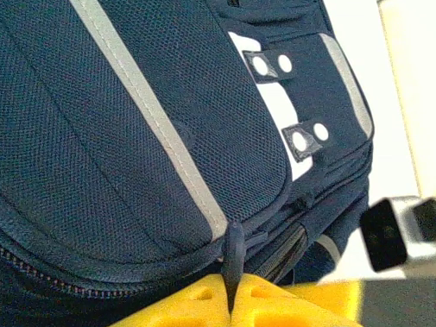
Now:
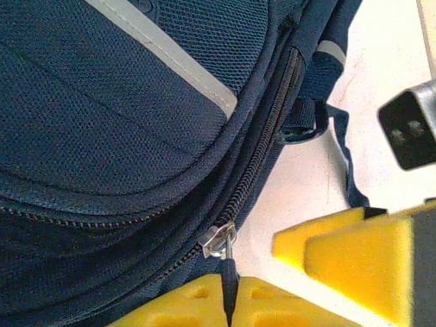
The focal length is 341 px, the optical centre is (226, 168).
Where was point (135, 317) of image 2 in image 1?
on the gripper
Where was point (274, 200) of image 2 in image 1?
hidden
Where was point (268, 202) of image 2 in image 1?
hidden
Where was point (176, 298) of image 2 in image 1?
on the gripper
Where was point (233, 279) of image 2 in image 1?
on the gripper
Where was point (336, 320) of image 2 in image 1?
on the gripper
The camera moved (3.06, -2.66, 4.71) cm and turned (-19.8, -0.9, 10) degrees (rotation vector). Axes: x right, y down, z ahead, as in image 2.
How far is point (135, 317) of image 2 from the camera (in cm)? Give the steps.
Match in image 1: it moves with the camera, so can't triangulate
Depth ≈ 6.9 cm
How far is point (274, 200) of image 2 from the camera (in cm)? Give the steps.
Match in image 1: hidden, so can't triangulate
Depth ≈ 28.1 cm
